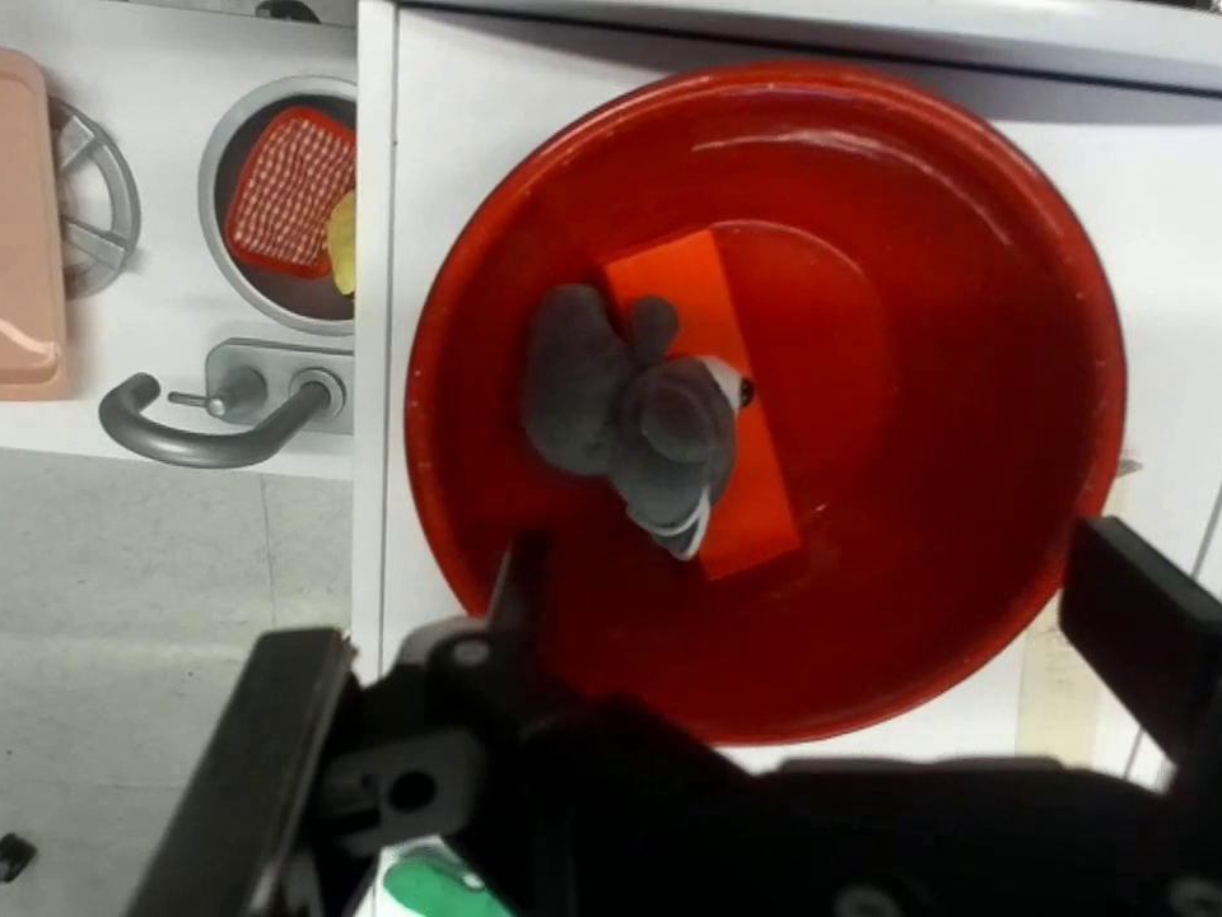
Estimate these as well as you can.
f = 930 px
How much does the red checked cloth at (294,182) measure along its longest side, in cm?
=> 10.7cm
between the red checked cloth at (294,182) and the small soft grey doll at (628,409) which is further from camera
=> The red checked cloth
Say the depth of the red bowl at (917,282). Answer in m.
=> 0.236m
